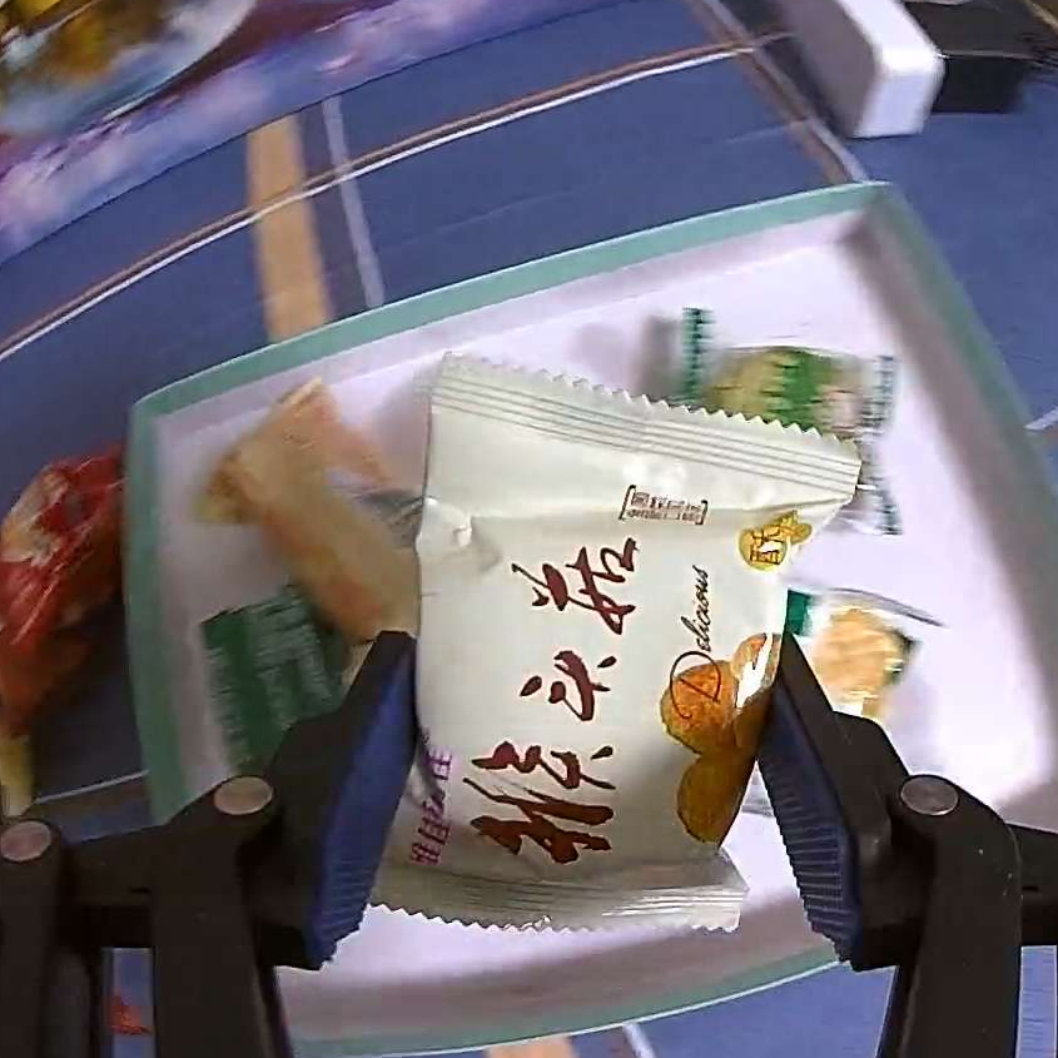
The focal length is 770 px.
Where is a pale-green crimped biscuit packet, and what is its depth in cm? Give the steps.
Pixel: (626, 629)
Edges: (417, 630), (765, 705)
Apparent span = sqrt((765 - 417)^2 + (705 - 630)^2) = 356 px
True span ≈ 5.1 cm
Distance from the camera = focal length * true span / apparent span = 770 * 5.1 / 356 = 11.0 cm
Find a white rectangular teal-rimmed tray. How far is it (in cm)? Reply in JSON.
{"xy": [963, 502], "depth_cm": 23.4}
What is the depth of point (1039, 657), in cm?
21.0
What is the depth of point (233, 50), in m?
0.31
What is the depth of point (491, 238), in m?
0.30
